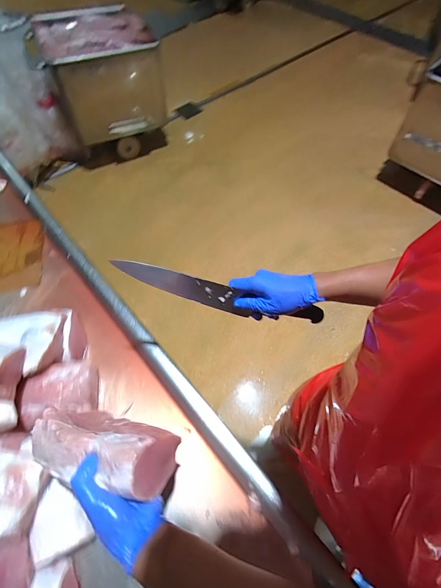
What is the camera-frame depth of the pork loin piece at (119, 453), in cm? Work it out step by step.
Edges: (31, 438), (176, 467)
True span parallel to the image plane ≈ 19.7 cm
Span in pixels = sqrt((176 - 31)^2 + (467 - 438)^2) = 148 px
Focal length ≈ 290 px
Distance = focal length * true span / span in pixels = 290 * 19.7 / 148 = 38.6 cm
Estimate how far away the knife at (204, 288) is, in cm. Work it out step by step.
Edges: (112, 265), (322, 318)
True span parallel to the image plane ≈ 36.7 cm
Span in pixels = sqrt((322 - 112)^2 + (318 - 265)^2) = 217 px
Distance = focal length * true span / span in pixels = 290 * 36.7 / 217 = 49.0 cm
